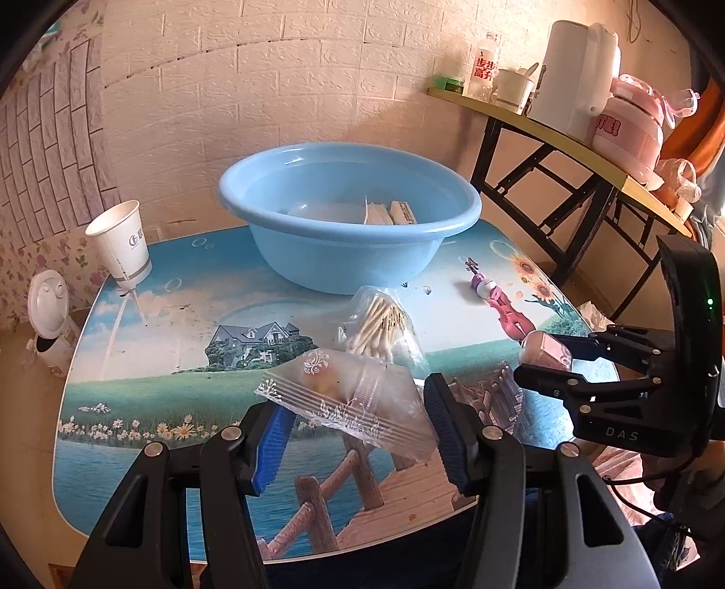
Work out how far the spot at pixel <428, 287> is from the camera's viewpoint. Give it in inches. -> About 11.1 inches.
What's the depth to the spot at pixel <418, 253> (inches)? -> About 8.8 inches.
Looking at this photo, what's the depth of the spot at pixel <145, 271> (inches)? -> About 9.9 inches.
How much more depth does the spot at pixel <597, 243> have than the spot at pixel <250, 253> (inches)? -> About 32.5 inches.
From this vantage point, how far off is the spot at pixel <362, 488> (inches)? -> About 5.7 inches.
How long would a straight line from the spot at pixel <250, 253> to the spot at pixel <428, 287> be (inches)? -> About 7.9 inches.
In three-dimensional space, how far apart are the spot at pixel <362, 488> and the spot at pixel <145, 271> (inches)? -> About 12.3 inches.
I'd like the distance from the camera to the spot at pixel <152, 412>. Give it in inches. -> About 6.1 inches.
